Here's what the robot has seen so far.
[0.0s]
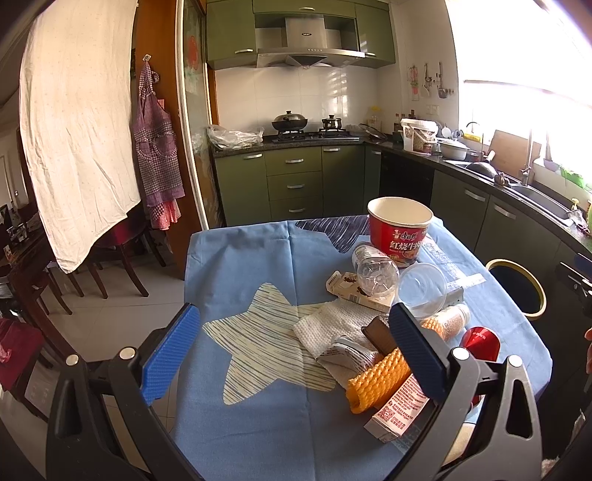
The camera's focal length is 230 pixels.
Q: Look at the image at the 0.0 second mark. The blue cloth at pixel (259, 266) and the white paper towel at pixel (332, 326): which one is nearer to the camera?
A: The white paper towel
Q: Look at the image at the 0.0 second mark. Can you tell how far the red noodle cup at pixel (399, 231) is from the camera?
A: 14.4 inches
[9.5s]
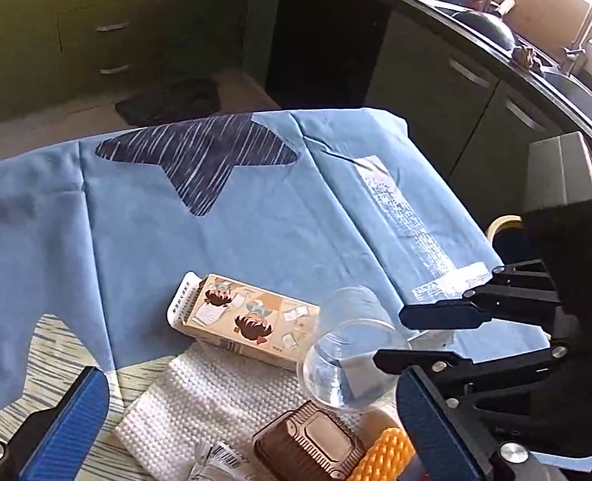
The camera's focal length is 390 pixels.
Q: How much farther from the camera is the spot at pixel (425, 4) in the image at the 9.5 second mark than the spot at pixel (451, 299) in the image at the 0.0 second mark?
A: 25.9 inches
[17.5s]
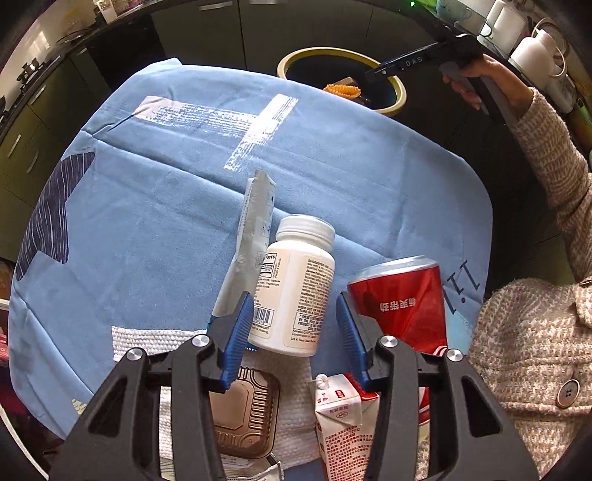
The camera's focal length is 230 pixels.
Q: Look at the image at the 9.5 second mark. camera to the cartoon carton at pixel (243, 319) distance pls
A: 11.9 inches
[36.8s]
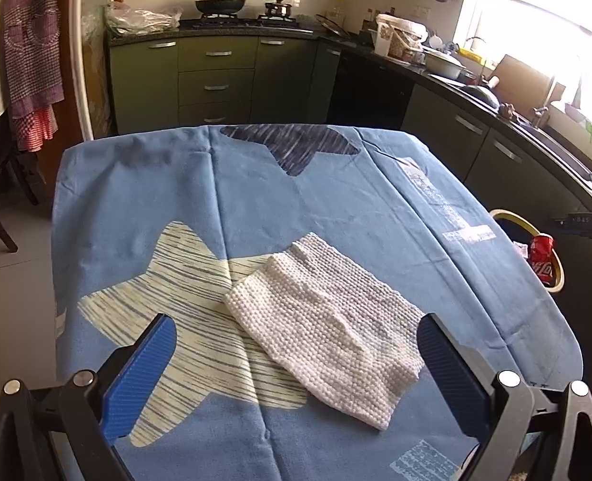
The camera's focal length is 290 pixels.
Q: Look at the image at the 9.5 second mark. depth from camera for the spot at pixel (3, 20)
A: 40.7 inches
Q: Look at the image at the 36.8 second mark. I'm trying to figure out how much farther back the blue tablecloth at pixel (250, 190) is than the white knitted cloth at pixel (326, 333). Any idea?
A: 4.9 inches
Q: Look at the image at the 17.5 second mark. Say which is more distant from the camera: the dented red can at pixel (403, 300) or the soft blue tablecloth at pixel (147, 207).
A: The soft blue tablecloth
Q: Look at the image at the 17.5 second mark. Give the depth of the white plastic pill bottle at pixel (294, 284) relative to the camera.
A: 4.9 inches
